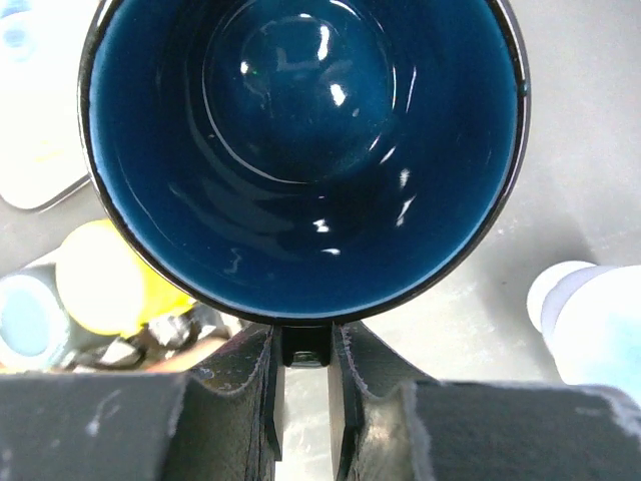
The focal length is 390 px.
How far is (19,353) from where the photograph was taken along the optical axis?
1.006ft

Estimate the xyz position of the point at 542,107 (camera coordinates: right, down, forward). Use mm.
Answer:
(168, -103, 293)

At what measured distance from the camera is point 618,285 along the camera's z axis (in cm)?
21.0

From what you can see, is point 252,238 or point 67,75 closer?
point 252,238

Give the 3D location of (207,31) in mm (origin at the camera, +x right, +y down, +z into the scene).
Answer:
(-35, -65, 120)

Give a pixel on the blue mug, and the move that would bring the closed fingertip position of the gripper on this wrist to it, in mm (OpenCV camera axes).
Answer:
(300,150), offset (-4, -55, 0)

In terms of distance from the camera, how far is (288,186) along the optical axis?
0.149 meters

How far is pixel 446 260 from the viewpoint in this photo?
0.102 metres

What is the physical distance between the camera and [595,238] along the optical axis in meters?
0.293

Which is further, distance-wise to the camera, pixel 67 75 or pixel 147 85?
pixel 67 75

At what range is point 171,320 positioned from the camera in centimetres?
33.9

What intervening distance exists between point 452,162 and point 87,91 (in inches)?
3.81

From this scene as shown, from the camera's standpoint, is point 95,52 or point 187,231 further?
point 187,231

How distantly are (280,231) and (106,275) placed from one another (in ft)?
0.665

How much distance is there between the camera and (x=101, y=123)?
3.59 inches

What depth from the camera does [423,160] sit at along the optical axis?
0.423 feet

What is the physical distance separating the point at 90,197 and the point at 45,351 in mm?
153

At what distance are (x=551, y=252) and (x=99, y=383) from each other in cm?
33.2
